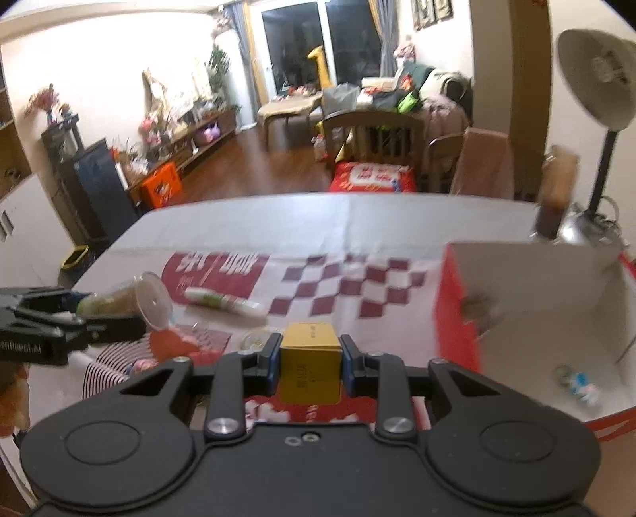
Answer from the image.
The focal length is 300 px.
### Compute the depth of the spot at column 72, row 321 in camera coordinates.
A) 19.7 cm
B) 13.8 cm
B

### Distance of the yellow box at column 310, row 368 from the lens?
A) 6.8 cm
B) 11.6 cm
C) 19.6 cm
B

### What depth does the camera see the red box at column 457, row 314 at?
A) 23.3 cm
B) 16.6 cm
A

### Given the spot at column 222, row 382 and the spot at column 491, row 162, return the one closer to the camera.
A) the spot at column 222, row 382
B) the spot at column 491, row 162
A

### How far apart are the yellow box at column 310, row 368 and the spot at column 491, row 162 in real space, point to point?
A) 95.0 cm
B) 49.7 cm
A

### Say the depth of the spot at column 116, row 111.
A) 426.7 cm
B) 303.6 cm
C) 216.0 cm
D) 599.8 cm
C

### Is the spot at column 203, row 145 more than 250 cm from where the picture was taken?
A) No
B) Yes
B

